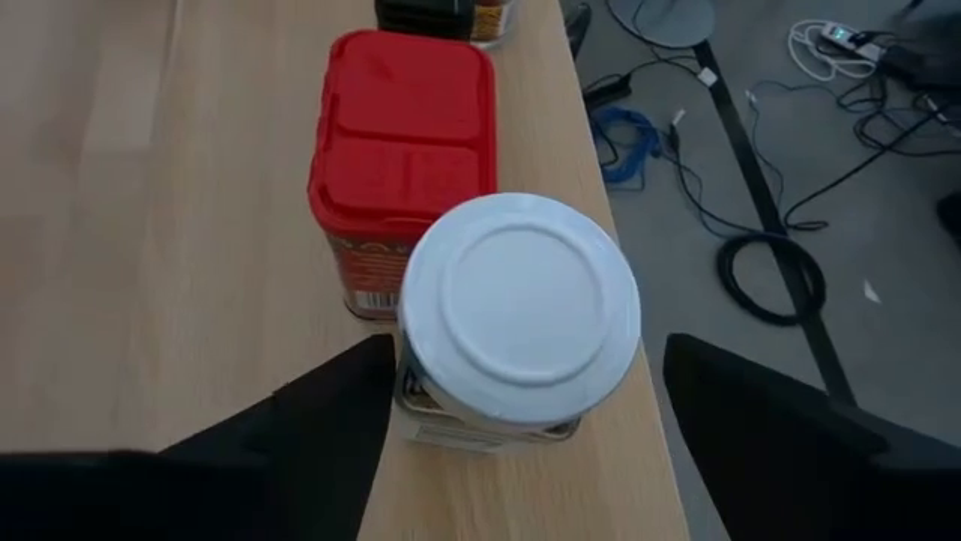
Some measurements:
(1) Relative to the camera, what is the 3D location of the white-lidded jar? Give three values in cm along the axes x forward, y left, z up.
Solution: (8.9, -0.6, -0.6)
